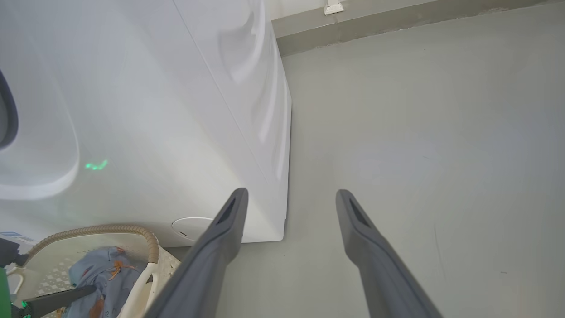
I'd like to know which is nearer the camera: the surface at (152, 155) or the surface at (193, 97).
A) the surface at (152, 155)
B) the surface at (193, 97)
B) the surface at (193, 97)

Find which of the surface at (199, 272) and the surface at (312, 308) lies farther from the camera.
A) the surface at (312, 308)
B) the surface at (199, 272)
A) the surface at (312, 308)

Where along the depth axis is the surface at (130, 213), counting from the camera?
A) 5.5 inches
B) 12.1 inches
B) 12.1 inches

So how far away from us is the surface at (393, 172) in this picture?
A) 32.5 inches
B) 16.4 inches
C) 8.3 inches
D) 64.3 inches
B) 16.4 inches

What's the distance to the surface at (124, 265) from the camera position?
A) 6.2 inches
B) 14.4 inches
C) 9.4 inches
D) 4.0 inches
B) 14.4 inches

how far is it the surface at (393, 172) to the surface at (193, 97)
A) 14.7 inches
B) 24.1 inches
A) 14.7 inches

